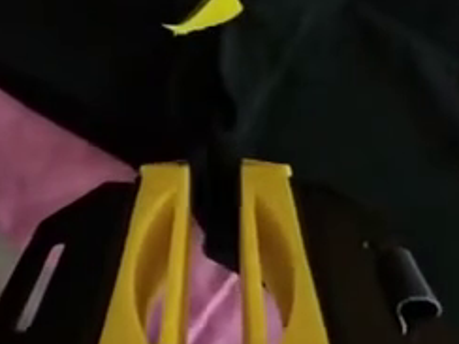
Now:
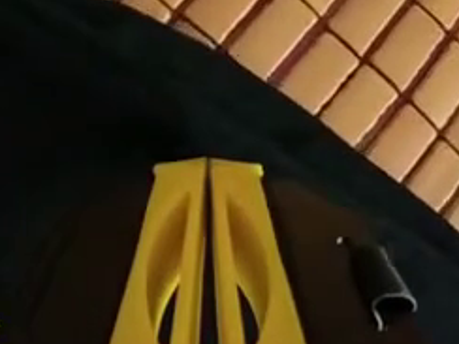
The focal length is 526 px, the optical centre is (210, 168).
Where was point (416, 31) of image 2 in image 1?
out of view
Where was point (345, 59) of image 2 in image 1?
out of view
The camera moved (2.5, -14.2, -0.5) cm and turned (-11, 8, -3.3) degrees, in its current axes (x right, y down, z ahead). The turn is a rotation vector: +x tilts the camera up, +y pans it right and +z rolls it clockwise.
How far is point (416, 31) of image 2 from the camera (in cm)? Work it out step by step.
Same point in image 1: out of view, so can't triangulate
Depth ~ 22.9 cm
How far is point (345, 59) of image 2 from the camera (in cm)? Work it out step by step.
Same point in image 1: out of view, so can't triangulate
Depth ~ 22.5 cm
